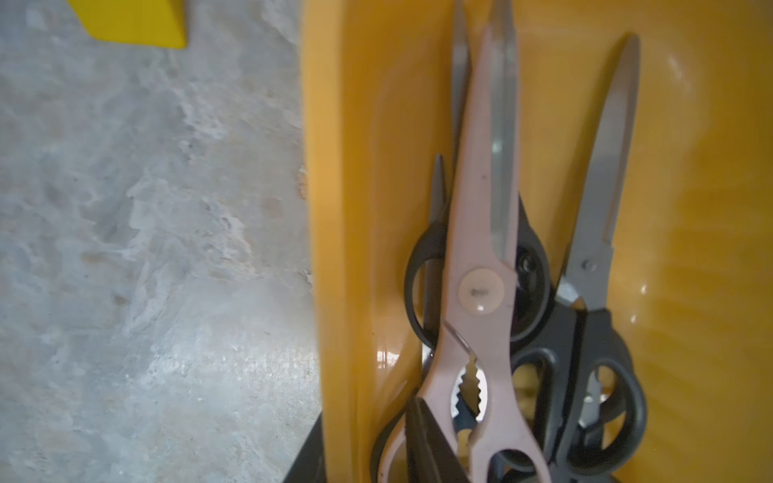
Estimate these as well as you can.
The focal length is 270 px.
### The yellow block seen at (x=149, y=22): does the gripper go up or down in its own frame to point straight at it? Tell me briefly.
It's up in the gripper's frame.

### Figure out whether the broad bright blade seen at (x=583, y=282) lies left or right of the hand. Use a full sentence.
In this image, the broad bright blade seen at (x=583, y=282) sits on the gripper's right.

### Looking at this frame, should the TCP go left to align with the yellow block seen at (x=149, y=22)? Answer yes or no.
yes

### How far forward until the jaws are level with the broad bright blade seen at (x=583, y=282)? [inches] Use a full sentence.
For the fingertips to be even with the broad bright blade seen at (x=583, y=282), the arm must advance 1.4 in.

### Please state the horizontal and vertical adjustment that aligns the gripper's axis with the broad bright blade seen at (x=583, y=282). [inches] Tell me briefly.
The gripper should go 3.4 in right and 1.0 in up.

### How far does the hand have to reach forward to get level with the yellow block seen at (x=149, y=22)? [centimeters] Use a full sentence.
In the pointing direction, the distance still to close between the jaws and the yellow block seen at (x=149, y=22) is 4.7 cm.

